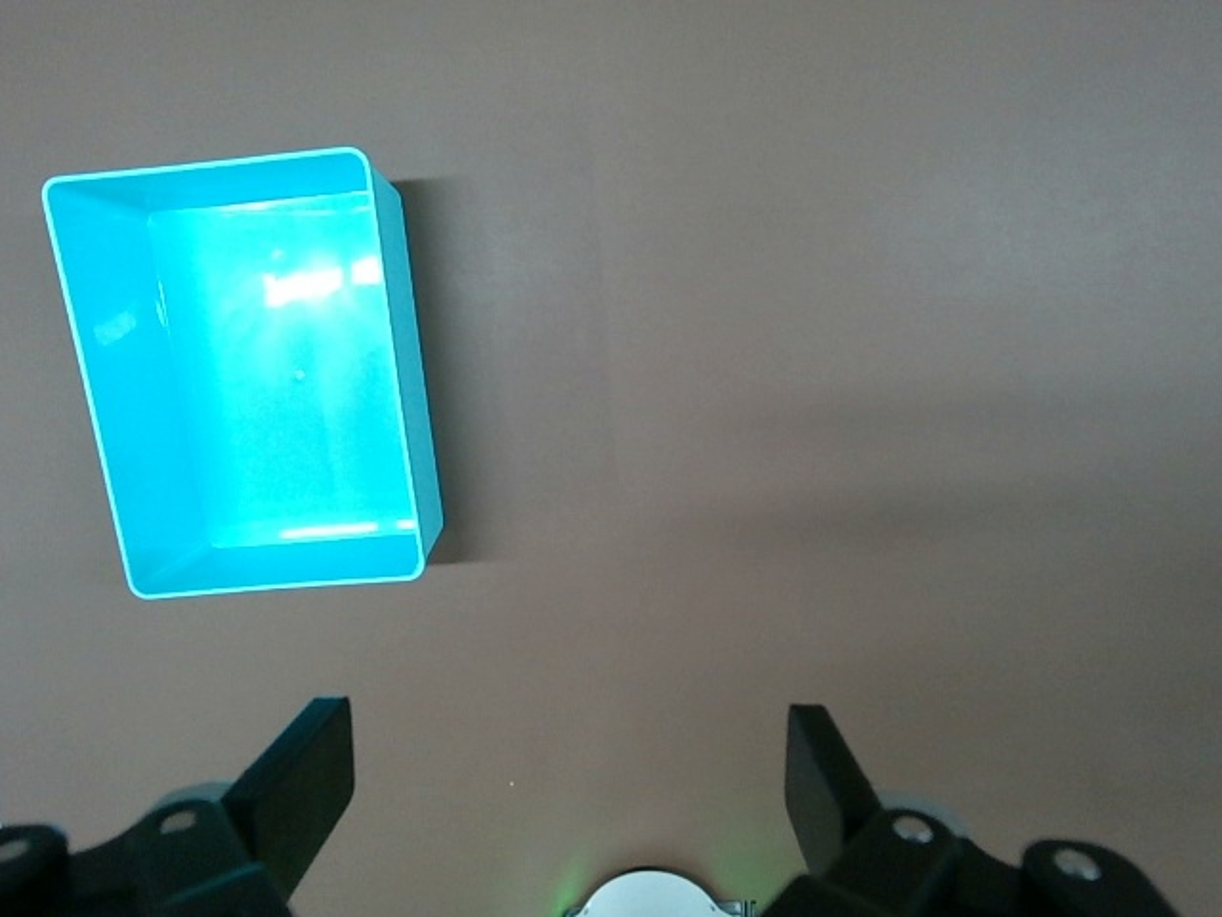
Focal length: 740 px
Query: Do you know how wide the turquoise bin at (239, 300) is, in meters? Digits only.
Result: 0.251
